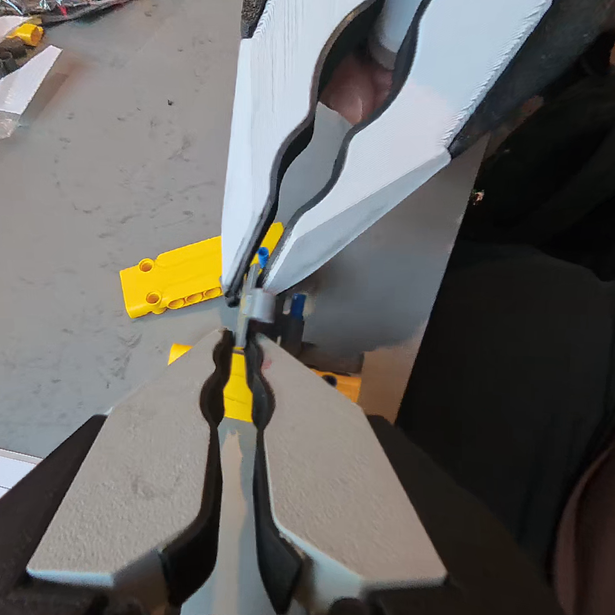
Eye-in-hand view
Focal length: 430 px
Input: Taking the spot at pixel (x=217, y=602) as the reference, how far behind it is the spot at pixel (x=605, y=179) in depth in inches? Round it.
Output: around 22 inches
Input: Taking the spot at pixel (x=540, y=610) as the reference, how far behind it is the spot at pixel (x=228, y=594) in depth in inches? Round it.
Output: around 3 inches
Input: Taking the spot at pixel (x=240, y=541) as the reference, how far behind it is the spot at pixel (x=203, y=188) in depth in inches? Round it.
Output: around 3 inches
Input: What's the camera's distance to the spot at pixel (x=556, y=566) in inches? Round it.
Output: around 9 inches
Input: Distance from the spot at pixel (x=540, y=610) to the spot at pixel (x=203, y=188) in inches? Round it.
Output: around 8 inches
